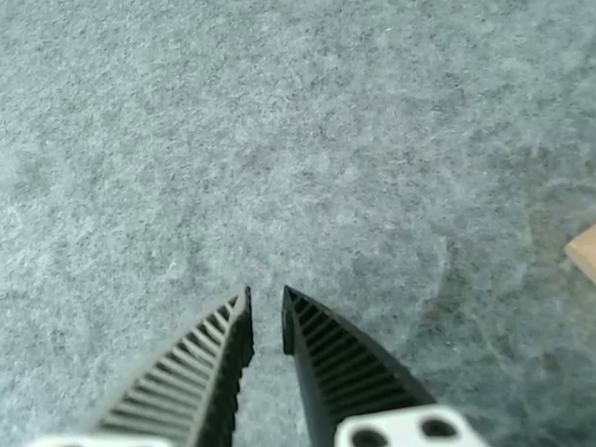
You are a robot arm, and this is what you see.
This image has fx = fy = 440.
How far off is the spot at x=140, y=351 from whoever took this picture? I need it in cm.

17.3

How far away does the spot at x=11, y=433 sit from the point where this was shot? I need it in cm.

17.7

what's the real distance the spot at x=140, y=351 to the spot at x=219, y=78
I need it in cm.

12.3

